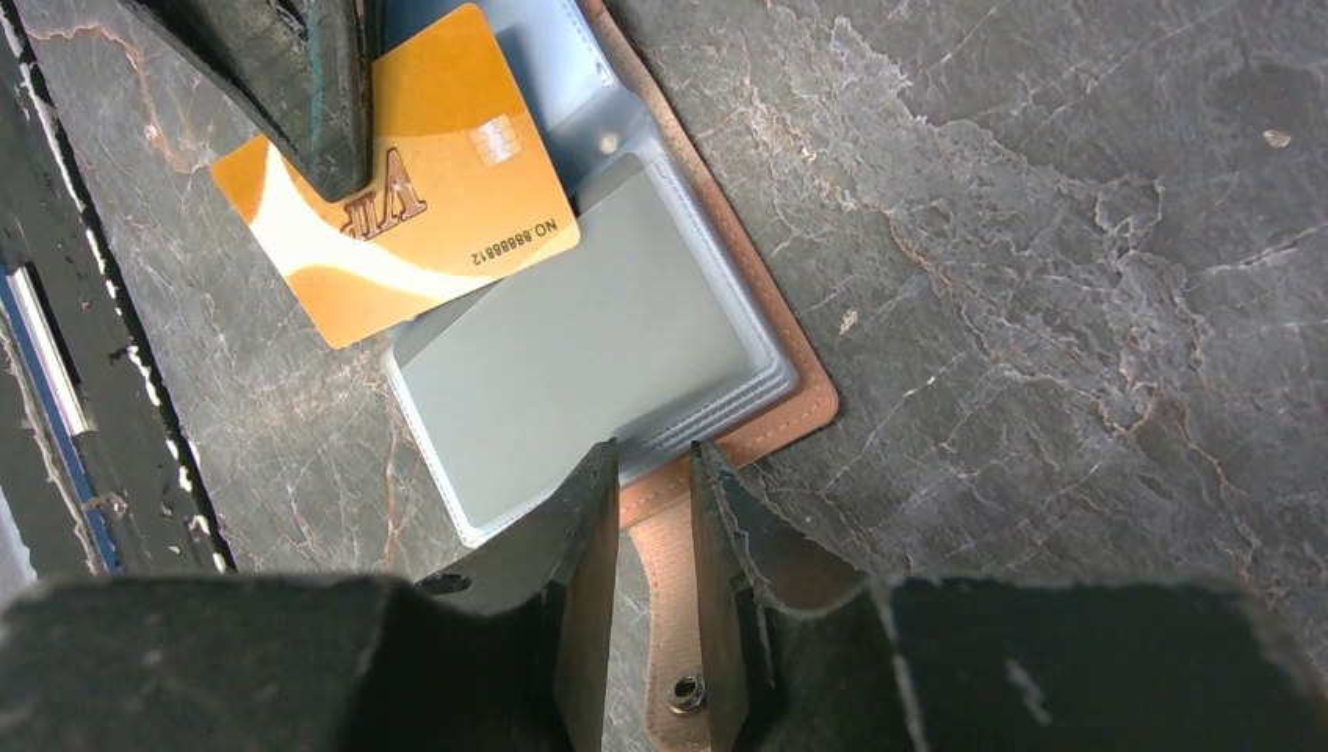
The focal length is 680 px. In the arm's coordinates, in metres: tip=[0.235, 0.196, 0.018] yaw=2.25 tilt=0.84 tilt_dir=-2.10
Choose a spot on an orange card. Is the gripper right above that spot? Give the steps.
Orange card: at (400, 188)
Going straight down, the gripper lands at: (653, 454)
Error right in the image ≈ -0.060 m
Error up in the image ≈ 0.060 m
Image right, in the arm's axes = (cos(yaw), sin(yaw)) = (cos(2.25), sin(2.25)) = (-0.628, 0.778)
Image up, in the arm's axes = (-sin(yaw), cos(yaw)) = (-0.778, -0.628)
Move = error right · image right + error up · image up = -0.060 · (-0.628, 0.778) + 0.060 · (-0.778, -0.628) = (-0.009, -0.084) m
Target = tip + move = (0.235, 0.196) + (-0.009, -0.084) = (0.226, 0.112) m
Distance to move = √((-0.009)² + (-0.084)²) = 0.084 m
Lined up (within 0.02 m)? 0.084 ≥ 0.02, so no
